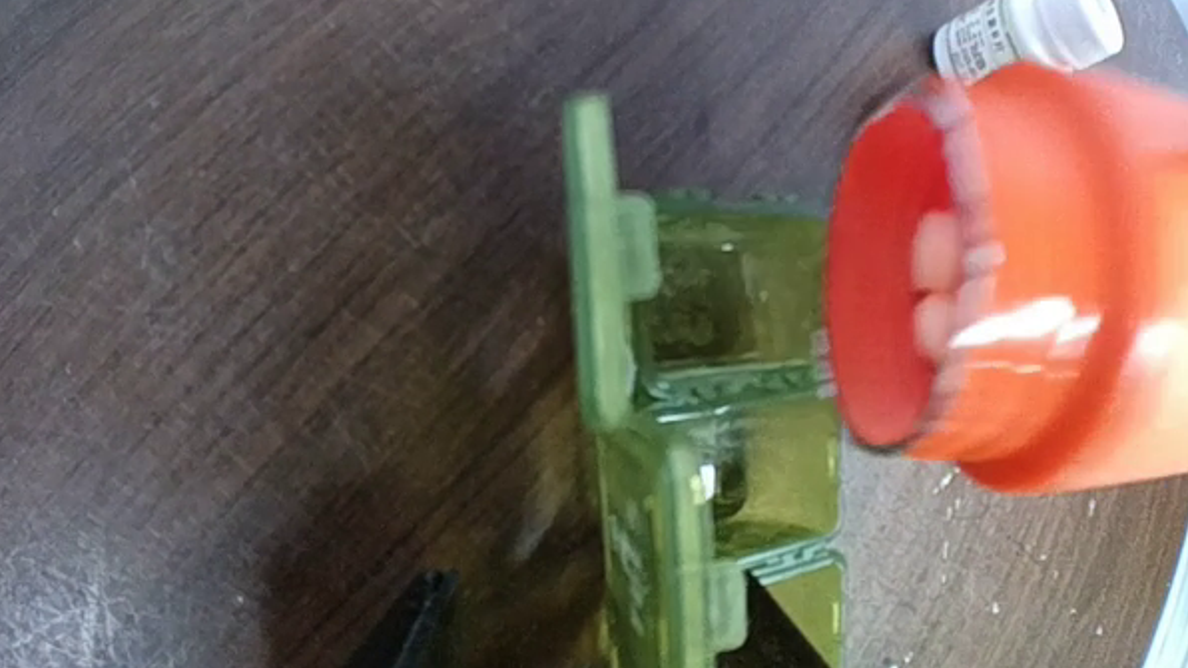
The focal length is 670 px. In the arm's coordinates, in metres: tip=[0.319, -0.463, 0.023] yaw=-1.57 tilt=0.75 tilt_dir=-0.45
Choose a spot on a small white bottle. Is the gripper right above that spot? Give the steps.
Small white bottle: pixel (1061, 22)
Spot straight below the gripper: (559, 587)
Error right in the image ≈ 0.113 m
Error up in the image ≈ 0.117 m
Image right, in the arm's axes = (cos(yaw), sin(yaw)) = (cos(-1.57), sin(-1.57)) = (0.001, -1.000)
Image up, in the arm's axes = (-sin(yaw), cos(yaw)) = (1.000, 0.001)
Move = error right × image right + error up × image up = 0.113 × (0.001, -1.000) + 0.117 × (1.000, 0.001) = (0.117, -0.113) m
Goal = tip + move = (0.319, -0.463) + (0.117, -0.113) = (0.436, -0.576) m
Length of the move = √(0.117² + (-0.113)²) = 0.163 m
Lined up (within 0.02 m)? 0.163 ≥ 0.02, so no
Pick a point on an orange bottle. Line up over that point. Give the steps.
Orange bottle: pixel (1065, 387)
Spot straight below the gripper: (559, 587)
Error right in the image ≈ 0.031 m
Error up in the image ≈ 0.031 m
Image right, in the arm's axes = (cos(yaw), sin(yaw)) = (cos(-1.57), sin(-1.57)) = (0.001, -1.000)
Image up, in the arm's axes = (-sin(yaw), cos(yaw)) = (1.000, 0.001)
Move = error right × image right + error up × image up = 0.031 × (0.001, -1.000) + 0.031 × (1.000, 0.001) = (0.031, -0.031) m
Goal = tip + move = (0.319, -0.463) + (0.031, -0.031) = (0.350, -0.494) m
Length of the move = √(0.031² + (-0.031)²) = 0.044 m
Lined up to begin with (within 0.02 m)? 0.044 ≥ 0.02, so no
